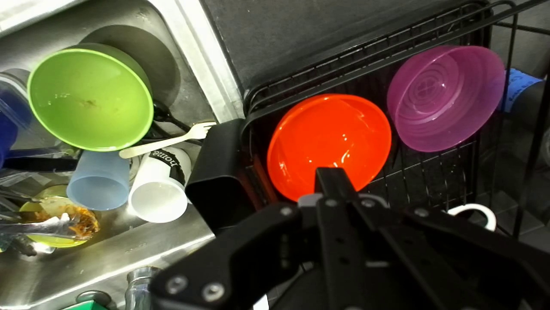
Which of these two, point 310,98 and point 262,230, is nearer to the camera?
point 262,230

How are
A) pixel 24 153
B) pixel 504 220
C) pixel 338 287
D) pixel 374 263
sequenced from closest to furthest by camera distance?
pixel 338 287, pixel 374 263, pixel 24 153, pixel 504 220

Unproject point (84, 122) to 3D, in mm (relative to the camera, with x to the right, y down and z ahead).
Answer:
(-281, -47, 463)

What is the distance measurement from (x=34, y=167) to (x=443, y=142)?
1.791 feet

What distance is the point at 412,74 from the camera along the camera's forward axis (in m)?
0.312

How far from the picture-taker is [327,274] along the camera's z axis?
0.081 metres

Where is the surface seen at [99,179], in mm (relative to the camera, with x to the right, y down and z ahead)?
(-291, 40, 524)

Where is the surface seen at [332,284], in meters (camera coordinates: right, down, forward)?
(0.014, 0.031, 0.075)

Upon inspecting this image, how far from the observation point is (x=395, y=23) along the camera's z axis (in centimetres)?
33.8

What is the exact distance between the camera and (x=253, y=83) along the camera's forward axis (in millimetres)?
366

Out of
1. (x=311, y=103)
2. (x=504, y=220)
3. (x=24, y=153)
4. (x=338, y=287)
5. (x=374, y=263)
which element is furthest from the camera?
(x=504, y=220)

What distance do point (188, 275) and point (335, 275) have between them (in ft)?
0.130

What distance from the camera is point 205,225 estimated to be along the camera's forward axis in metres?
0.547

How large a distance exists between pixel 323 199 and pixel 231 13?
279 mm

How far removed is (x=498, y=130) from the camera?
17.79 inches

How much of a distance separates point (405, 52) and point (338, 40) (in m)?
0.100

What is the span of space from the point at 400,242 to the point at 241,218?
0.841 ft

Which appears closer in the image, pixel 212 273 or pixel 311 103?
pixel 212 273

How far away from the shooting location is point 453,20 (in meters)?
0.302

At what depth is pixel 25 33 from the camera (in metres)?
0.417

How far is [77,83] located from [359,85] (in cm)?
38.0

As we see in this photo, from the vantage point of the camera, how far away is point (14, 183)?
516 mm
